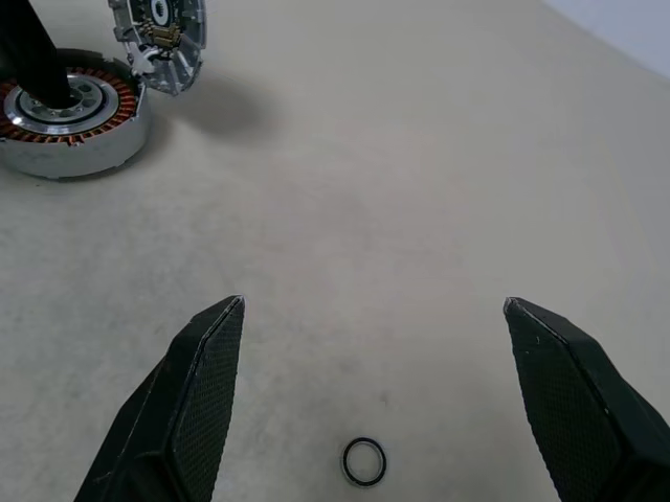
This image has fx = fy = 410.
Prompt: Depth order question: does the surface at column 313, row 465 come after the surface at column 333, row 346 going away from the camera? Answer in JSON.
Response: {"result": false}

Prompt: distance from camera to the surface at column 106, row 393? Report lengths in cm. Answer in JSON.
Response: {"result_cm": 16.1}

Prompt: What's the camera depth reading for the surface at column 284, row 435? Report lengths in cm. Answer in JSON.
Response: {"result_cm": 16.4}

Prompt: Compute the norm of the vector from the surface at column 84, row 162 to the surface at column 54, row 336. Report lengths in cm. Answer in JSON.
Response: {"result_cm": 9.9}

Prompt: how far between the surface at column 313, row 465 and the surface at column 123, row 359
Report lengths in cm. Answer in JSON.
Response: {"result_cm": 8.9}

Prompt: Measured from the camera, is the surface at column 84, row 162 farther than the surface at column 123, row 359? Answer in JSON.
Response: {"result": true}

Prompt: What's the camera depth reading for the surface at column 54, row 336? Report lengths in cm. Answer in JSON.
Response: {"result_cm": 17.1}

